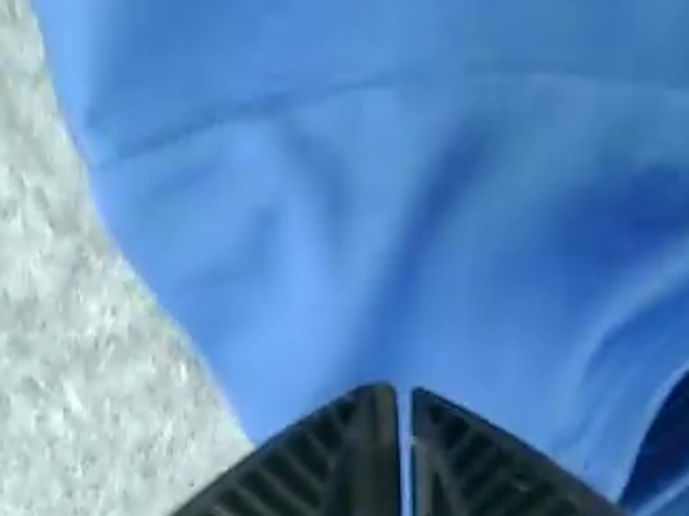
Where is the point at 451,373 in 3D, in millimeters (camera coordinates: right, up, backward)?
(17, -19, -154)

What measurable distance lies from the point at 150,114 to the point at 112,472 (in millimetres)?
74

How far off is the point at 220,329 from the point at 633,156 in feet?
0.25

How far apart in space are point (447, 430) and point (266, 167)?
0.200 ft

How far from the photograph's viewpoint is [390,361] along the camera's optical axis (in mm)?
158

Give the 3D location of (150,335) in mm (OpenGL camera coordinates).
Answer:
(-37, -15, -188)

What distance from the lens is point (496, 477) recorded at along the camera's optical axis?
0.11m

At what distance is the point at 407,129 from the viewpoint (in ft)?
0.51

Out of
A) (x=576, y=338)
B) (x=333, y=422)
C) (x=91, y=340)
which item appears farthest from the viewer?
(x=91, y=340)

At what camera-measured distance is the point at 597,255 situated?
0.482ft

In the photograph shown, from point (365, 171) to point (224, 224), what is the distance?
0.03m

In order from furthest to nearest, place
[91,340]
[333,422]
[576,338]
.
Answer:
[91,340] > [576,338] > [333,422]

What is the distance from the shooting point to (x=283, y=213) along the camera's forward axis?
0.16m

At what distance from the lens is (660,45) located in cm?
14.9

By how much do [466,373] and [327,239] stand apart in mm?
32

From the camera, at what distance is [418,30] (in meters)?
0.15

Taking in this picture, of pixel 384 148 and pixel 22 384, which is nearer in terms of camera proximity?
pixel 384 148

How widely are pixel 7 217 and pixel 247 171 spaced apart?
55 mm

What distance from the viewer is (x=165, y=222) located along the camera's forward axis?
16.4 cm

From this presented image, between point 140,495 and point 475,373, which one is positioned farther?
point 140,495

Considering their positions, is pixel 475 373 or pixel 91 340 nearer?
pixel 475 373

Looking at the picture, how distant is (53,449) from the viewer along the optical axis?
19.5 centimetres

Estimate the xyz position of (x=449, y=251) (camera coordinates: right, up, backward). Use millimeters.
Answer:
(17, 1, -156)
